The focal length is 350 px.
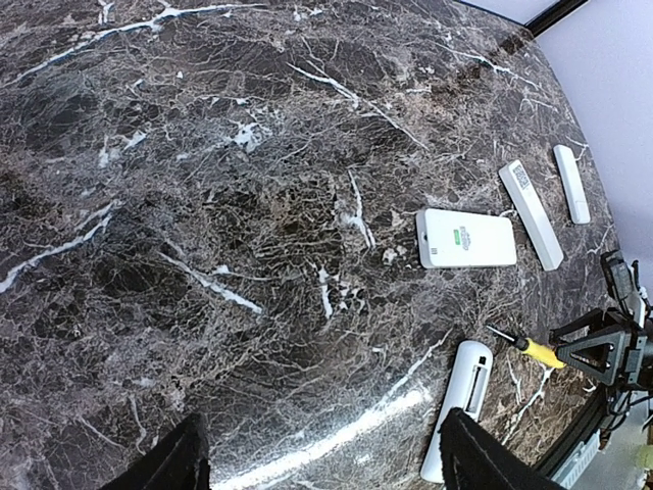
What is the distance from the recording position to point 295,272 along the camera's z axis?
0.883ft

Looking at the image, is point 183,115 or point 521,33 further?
point 521,33

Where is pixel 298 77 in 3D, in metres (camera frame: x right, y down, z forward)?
(-0.018, -0.161, 0.308)

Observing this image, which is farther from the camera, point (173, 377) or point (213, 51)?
point (213, 51)

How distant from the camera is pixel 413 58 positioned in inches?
15.00

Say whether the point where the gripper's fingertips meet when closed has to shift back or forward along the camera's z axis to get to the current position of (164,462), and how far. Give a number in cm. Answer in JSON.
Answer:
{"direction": "back", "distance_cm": 2.8}

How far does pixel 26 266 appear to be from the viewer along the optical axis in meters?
0.190

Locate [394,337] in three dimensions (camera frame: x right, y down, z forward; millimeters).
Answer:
(66, 78, 291)

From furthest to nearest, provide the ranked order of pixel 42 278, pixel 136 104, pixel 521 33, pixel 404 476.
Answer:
pixel 521 33
pixel 404 476
pixel 136 104
pixel 42 278

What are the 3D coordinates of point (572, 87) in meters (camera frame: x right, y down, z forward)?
(0.596, -0.372, 0.609)

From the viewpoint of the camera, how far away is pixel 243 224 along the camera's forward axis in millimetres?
261

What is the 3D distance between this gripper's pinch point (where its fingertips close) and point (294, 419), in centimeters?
17.2

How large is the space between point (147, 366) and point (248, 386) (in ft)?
0.243

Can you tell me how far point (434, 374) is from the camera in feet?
0.984

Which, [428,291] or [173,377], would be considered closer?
[173,377]

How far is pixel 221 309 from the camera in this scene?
242mm

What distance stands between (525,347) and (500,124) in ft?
0.982

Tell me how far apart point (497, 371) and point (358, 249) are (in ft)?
0.700

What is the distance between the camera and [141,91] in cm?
24.7

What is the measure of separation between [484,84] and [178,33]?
40.9cm

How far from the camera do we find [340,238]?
29.0 cm

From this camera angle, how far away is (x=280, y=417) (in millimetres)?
241

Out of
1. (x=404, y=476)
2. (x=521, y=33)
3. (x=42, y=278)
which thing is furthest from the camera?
(x=521, y=33)

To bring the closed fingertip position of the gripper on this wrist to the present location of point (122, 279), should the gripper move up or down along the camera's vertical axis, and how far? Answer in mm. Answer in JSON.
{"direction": "up", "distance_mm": 31}

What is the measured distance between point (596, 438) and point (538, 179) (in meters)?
0.459

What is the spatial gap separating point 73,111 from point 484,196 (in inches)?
16.65

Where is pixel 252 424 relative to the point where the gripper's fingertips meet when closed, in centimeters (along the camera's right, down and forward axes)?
(-5.0, 7.6, 14.0)
